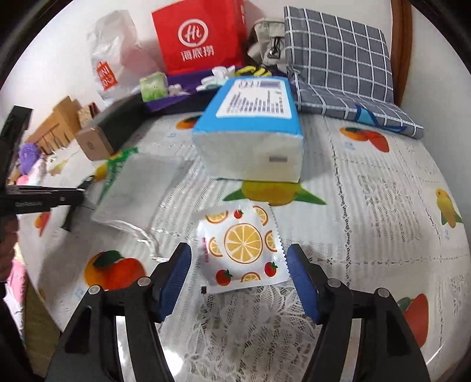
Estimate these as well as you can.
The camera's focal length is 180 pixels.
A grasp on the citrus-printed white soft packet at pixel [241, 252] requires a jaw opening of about 61 mm.
